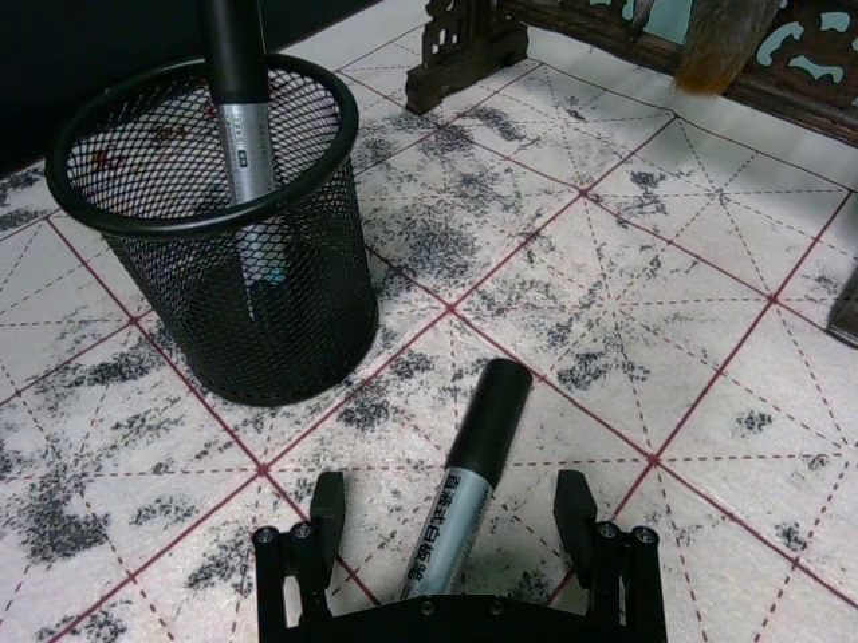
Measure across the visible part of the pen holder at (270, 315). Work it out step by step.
Physical size ≈ 12.2 cm
Edge pixels: (193, 61), (228, 398)
Size in the image = √((228 − 193)² + (398 − 61)²) = 339 px
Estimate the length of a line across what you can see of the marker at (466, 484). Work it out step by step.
Physical size ≈ 1.6 cm
Edge pixels: (444, 476), (491, 493)
Size in the image = √((491 − 444)² + (493 − 476)²) = 50 px
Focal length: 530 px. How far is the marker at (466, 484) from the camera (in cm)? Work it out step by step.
Depth = focal length × physical size / size in the image = 530 × 1.6 / 50 = 17.0 cm
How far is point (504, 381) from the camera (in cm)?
19.5
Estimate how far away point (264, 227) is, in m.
0.142
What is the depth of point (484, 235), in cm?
26.1
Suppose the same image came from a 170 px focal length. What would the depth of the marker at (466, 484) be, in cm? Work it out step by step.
Depth = focal length × physical size / size in the image = 170 × 1.6 / 50 = 5.4 cm
